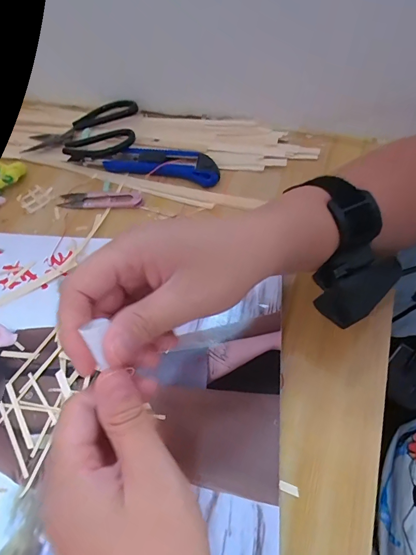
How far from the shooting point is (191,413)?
27.8cm

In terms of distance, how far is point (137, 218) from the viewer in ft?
1.297

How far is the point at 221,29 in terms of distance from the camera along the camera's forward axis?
1.204ft

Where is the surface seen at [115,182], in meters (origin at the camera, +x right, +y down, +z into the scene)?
(-0.108, -0.111, 0.422)

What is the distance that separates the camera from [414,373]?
1.140 feet

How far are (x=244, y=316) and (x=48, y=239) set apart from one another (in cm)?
22.1

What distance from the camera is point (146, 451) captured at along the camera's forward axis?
16.6cm

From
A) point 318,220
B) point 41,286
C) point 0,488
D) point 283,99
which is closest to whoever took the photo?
point 318,220

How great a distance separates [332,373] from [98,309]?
0.210 meters

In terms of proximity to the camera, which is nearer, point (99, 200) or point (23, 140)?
point (99, 200)

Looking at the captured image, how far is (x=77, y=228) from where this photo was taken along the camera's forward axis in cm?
39.5

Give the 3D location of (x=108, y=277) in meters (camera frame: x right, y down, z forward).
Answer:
(-0.050, 0.000, 0.183)

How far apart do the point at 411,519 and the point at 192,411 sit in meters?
0.186

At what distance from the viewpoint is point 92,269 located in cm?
18.0

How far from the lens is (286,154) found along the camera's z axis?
0.417 metres

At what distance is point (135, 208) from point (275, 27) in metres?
0.214

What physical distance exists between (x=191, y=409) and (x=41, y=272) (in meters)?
0.205

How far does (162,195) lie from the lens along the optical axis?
1.341ft

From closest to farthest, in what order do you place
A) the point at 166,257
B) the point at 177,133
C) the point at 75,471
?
1. the point at 75,471
2. the point at 166,257
3. the point at 177,133

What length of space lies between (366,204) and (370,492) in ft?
0.703

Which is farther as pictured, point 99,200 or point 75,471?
point 99,200

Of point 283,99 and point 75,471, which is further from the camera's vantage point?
point 283,99

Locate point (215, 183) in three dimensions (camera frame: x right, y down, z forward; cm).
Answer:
(0.8, -10.6, 40.7)
